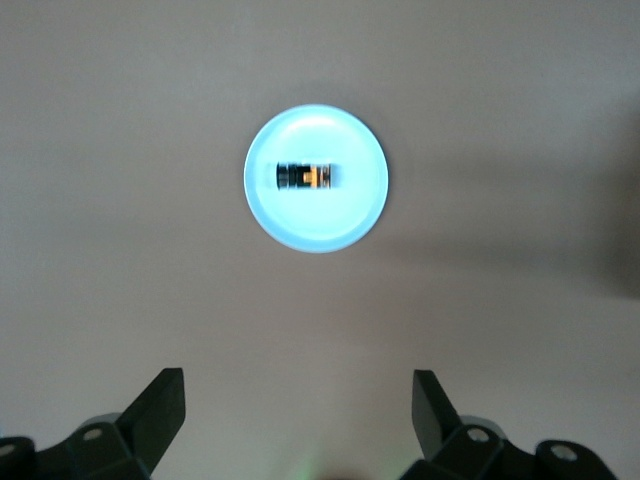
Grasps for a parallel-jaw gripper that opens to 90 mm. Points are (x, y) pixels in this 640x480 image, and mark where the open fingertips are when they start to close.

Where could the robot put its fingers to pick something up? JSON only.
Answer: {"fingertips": [[306, 154], [306, 193]]}

